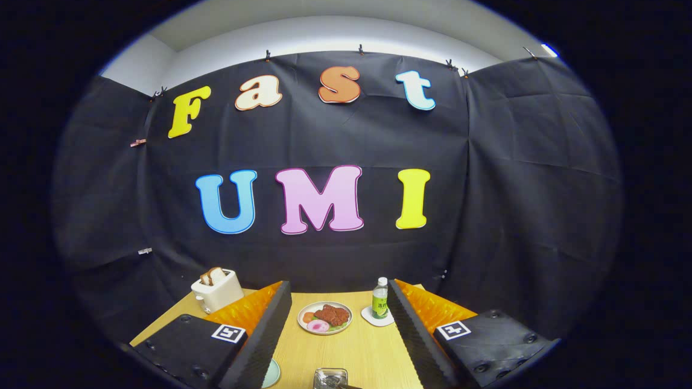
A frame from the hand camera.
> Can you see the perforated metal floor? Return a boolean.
False
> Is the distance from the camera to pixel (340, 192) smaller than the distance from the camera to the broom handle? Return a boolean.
No broom handle in view.
> Checking: how far is pixel (419, 95) from pixel (237, 307) (m)? Number only.
1.077
